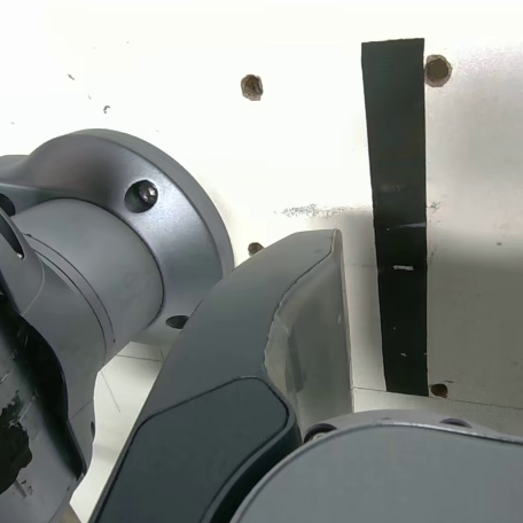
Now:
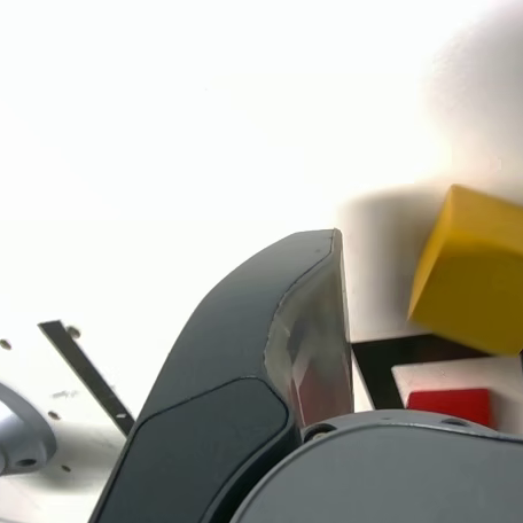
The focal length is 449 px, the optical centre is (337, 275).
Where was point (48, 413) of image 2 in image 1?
[248, 246]
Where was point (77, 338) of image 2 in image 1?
[432, 89]
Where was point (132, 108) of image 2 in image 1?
out of view
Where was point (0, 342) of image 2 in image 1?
[243, 80]
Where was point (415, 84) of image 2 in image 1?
out of view
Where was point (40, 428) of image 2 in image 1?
[226, 269]
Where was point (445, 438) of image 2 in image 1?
on the gripper
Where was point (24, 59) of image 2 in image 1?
out of view
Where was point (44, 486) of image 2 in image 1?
[151, 375]
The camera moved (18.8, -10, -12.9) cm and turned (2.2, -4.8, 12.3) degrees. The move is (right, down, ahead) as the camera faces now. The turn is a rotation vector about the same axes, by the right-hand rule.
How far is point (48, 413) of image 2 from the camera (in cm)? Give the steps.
Same point in image 1: (248, 246)
Lens distortion: small
Corrected for the turn = (248, 246) rotated by (-2.2, 4.8, -12.3) degrees = (284, 279)
Disparity in x = 284 - 48 = 236 px
Pixels from centre = 284 - 337 = -53 px
Depth = (focal length · move right - pixels from centre · move ahead) / disparity = (449 · 18.8 - (-53) · (-12.9)) / 236 = (8441.2 - 683.7) / 236 = 7757.5 / 236 = 32.9 cm
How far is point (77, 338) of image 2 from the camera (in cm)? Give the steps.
Same point in image 1: (432, 89)
Lens distortion: small
Corrected for the turn = (432, 89) rotated by (-2.2, 4.8, -12.3) degrees = (429, 86)
Disparity in x = 429 - 77 = 352 px
Pixels from centre = 429 - 337 = 92 px
Depth = (focal length · move right - pixels from centre · move ahead) / disparity = (449 · 18.8 - 92 · (-12.9)) / 352 = (8441.2 - (-1186.8)) / 352 = 9628 / 352 = 27.4 cm
